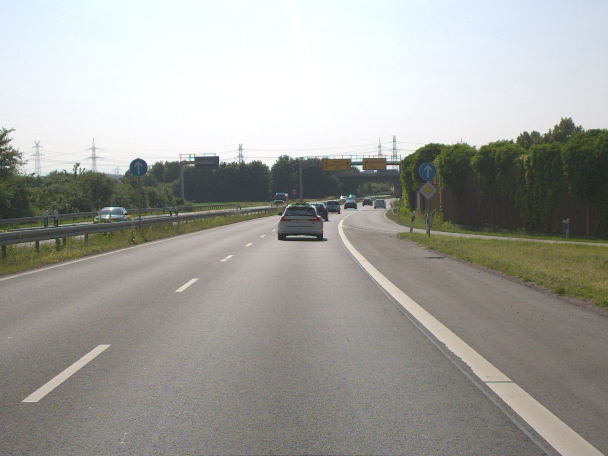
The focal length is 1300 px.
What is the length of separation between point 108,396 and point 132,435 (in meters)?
1.69

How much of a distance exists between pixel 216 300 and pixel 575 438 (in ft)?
38.1

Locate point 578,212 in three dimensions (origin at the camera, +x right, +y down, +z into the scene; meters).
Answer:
(13.97, -0.77, 66.35)

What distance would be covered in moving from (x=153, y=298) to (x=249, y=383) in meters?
9.20

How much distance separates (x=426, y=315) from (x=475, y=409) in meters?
7.85

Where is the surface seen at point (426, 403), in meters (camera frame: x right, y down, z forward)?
(0.93, 1.32, 9.89)

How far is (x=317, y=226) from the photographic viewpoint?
5193 centimetres

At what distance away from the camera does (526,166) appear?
71.8 metres

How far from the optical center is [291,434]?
28.0 feet

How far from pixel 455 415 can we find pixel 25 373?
408cm

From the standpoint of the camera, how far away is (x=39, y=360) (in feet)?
40.3

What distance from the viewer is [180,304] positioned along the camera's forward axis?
19031 millimetres

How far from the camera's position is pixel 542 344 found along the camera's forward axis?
1404 centimetres

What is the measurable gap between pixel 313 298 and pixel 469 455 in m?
12.4

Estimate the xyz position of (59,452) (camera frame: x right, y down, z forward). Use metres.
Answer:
(-1.47, 1.33, 7.82)

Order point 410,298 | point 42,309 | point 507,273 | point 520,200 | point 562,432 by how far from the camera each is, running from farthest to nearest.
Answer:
point 520,200
point 507,273
point 410,298
point 42,309
point 562,432

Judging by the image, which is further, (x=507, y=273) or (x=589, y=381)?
(x=507, y=273)

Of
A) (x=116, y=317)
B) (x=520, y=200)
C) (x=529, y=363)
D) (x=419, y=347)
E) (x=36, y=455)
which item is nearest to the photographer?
(x=36, y=455)

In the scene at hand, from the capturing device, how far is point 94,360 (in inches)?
483

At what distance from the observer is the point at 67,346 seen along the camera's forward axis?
1343 cm

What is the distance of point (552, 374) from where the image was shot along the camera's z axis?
38.2 feet

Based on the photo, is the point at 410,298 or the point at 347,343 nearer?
the point at 347,343
